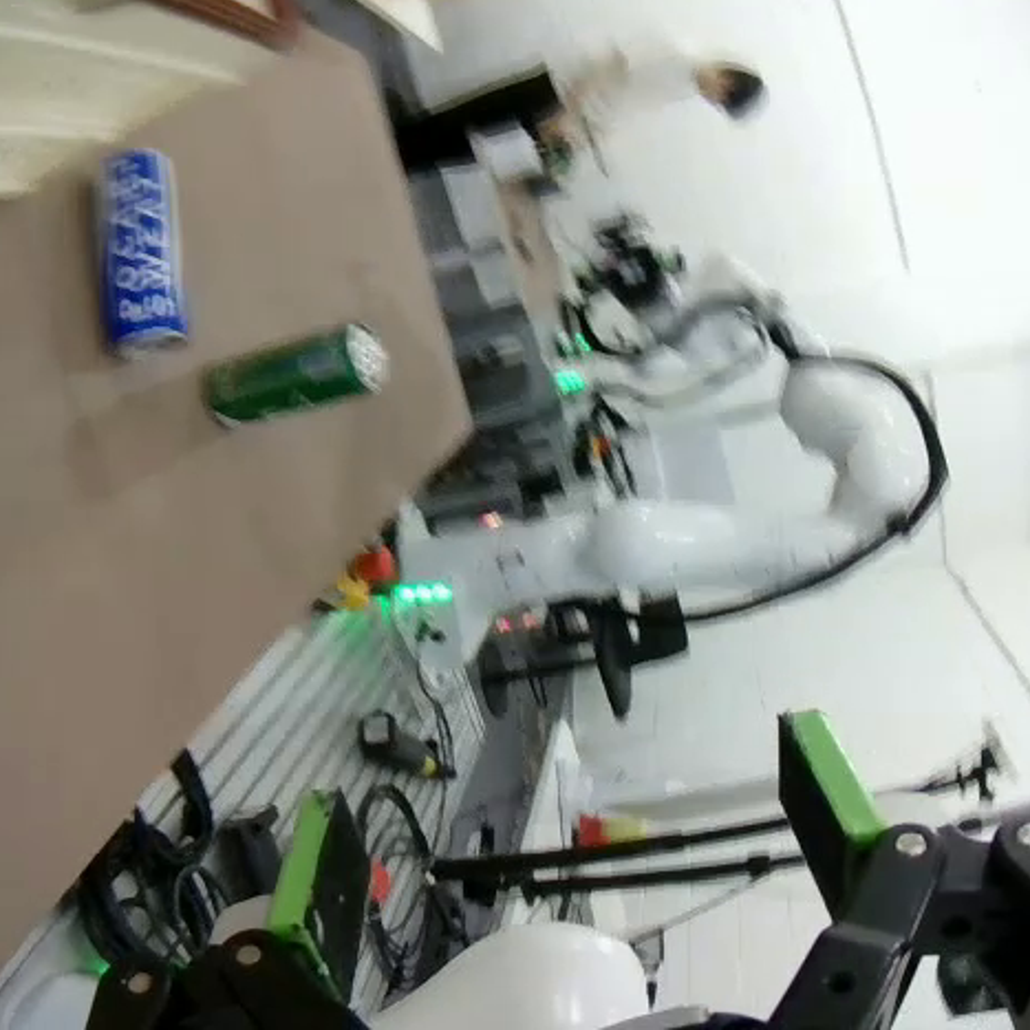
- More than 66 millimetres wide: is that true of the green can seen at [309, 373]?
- no
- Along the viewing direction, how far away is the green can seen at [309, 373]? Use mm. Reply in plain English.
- The green can seen at [309, 373] sits 528 millimetres from the camera.
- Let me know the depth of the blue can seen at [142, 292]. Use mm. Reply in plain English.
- From where the picture was taken, the blue can seen at [142, 292] is about 441 millimetres away.
